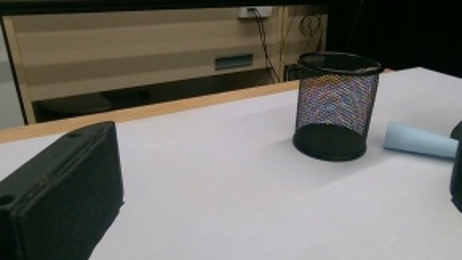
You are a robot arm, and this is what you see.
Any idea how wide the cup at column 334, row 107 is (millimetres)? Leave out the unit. 78
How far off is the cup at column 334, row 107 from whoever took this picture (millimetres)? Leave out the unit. 348
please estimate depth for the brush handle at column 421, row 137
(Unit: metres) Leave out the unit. 0.38
